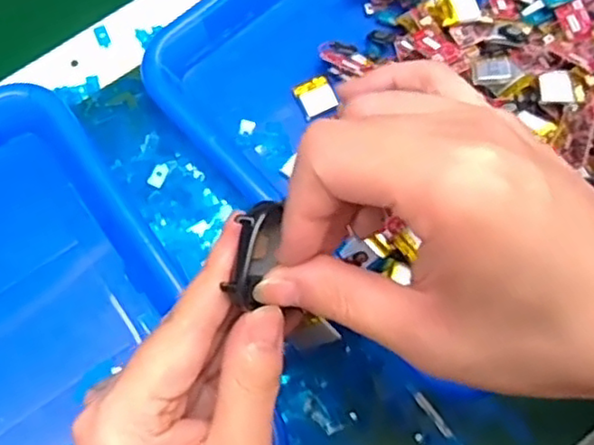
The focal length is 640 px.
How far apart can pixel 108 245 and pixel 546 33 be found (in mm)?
272

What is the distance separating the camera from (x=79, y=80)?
1.197ft

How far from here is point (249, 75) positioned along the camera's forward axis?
37.7cm

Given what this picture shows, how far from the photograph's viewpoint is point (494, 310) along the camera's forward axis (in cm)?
18.8

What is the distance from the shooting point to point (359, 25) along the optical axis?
38.9cm

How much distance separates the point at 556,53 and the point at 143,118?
0.741 feet

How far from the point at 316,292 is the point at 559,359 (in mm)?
70

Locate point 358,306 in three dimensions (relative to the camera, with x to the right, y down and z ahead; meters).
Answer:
(0.018, 0.026, 0.210)

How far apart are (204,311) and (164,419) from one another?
3.6 cm

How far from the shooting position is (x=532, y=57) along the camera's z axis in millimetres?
366

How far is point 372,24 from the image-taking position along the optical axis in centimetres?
38.8

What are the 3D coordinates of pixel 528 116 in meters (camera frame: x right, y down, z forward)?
(0.117, -0.056, 0.354)

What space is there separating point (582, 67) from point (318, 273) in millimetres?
215

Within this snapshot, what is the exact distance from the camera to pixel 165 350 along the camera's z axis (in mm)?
205

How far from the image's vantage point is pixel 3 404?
0.31 metres

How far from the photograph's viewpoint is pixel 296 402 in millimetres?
325

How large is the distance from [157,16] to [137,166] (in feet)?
0.34

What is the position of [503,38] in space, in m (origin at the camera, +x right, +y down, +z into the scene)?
(0.109, -0.101, 0.365)
